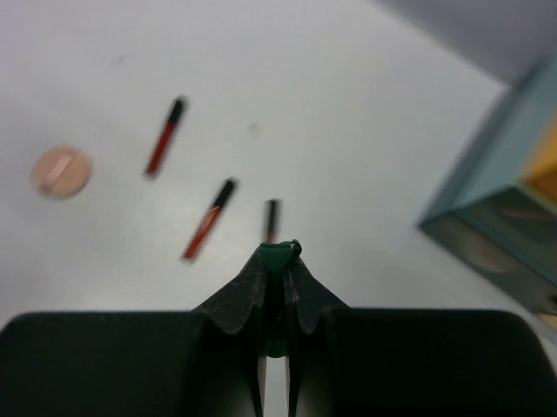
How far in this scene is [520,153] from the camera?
0.288 m

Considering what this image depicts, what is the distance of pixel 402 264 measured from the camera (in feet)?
1.244

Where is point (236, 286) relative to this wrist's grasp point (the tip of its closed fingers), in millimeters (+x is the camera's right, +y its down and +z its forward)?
(-11, 2, -51)

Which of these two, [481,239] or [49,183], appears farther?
[49,183]

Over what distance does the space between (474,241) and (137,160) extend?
14.58 inches

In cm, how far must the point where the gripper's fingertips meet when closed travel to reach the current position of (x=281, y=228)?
23.1

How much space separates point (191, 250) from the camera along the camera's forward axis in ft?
1.201

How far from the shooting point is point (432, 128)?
425 millimetres

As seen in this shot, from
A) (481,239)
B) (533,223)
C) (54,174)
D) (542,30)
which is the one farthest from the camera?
(542,30)

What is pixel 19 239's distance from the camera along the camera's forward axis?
357 millimetres

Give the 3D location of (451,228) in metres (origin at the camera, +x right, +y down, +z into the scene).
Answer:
(0.182, 0.023, 0.353)

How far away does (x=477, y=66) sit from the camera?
1.484 feet

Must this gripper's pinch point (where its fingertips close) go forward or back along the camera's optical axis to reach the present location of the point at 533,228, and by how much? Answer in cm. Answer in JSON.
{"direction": "forward", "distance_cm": 12.4}

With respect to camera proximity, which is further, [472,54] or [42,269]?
[472,54]

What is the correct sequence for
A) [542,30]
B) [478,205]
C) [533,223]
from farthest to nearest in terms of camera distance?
[542,30]
[478,205]
[533,223]

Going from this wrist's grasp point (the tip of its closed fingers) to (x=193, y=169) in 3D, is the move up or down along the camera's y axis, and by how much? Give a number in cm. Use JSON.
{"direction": "up", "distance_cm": 6.3}

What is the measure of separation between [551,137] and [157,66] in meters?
0.410

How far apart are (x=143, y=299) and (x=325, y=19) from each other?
41.5cm

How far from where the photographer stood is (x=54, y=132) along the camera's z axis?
0.389 m

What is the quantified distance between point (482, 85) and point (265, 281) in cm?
47.6

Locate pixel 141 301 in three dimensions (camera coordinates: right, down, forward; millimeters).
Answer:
(-138, 97, 350)

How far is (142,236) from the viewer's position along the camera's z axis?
0.366 metres

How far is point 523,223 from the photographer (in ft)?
0.908

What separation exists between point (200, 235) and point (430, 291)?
0.258m

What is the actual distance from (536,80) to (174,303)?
48.2 centimetres

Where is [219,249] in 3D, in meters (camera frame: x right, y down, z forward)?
(-0.060, 0.046, 0.369)

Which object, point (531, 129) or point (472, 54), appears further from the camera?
point (472, 54)
